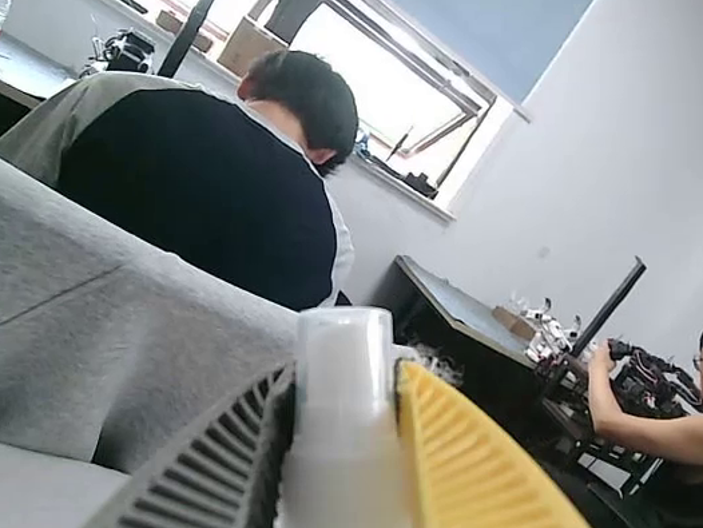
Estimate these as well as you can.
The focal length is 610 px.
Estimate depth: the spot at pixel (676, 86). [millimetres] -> About 2680 mm from the camera.
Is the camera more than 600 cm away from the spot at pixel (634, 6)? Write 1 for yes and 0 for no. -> 0
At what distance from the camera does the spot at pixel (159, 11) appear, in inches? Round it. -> About 80 in.
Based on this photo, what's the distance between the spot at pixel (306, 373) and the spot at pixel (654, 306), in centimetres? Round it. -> Approximately 341 cm.
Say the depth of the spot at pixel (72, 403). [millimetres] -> Around 436 mm.
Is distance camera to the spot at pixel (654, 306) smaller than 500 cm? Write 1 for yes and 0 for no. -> 1
